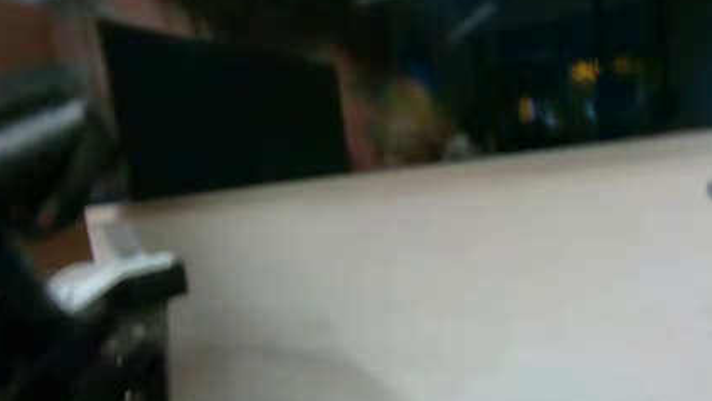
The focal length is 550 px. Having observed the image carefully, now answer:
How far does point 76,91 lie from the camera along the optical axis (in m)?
0.314

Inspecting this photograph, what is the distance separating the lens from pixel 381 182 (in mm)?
713

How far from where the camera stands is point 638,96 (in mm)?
716

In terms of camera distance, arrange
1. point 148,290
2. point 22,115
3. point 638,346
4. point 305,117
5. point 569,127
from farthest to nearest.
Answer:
point 305,117 > point 569,127 > point 638,346 > point 148,290 > point 22,115

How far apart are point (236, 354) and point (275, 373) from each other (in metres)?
0.084

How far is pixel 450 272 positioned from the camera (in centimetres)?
67.4

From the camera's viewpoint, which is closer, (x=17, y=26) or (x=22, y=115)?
(x=22, y=115)

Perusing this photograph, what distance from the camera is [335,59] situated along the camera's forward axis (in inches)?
38.30

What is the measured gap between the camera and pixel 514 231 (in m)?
0.620

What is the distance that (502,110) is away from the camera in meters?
0.822

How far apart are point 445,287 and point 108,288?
0.430m

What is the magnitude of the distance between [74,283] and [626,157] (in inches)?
19.69

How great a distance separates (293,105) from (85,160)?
700mm

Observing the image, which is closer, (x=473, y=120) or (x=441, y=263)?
(x=441, y=263)

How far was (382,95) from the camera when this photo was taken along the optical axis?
0.925 metres

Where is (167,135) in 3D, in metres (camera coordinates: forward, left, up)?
(0.996, 0.325, 0.111)

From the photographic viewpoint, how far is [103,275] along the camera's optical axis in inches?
13.97

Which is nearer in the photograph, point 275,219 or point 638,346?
point 638,346

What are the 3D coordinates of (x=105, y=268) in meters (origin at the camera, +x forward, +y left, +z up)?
(0.364, 0.160, -0.044)

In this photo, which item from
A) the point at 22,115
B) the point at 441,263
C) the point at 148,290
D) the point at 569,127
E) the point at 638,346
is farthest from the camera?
the point at 569,127

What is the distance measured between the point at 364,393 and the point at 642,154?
495 millimetres

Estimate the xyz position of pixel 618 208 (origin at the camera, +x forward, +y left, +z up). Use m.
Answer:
(0.553, -0.277, -0.008)

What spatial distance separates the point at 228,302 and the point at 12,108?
25.70 inches
